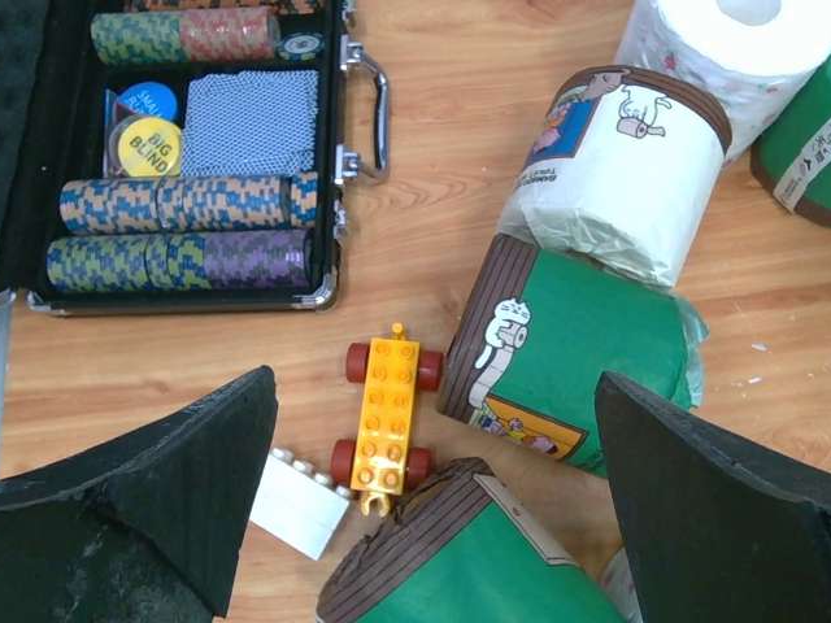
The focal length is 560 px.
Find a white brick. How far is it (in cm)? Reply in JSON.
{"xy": [297, 504], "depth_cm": 33.5}
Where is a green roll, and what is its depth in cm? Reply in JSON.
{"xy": [490, 558], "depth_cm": 25.6}
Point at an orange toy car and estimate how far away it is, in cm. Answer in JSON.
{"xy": [388, 409], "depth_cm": 35.2}
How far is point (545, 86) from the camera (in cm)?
44.7
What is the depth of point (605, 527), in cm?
35.5
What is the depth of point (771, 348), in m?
0.383
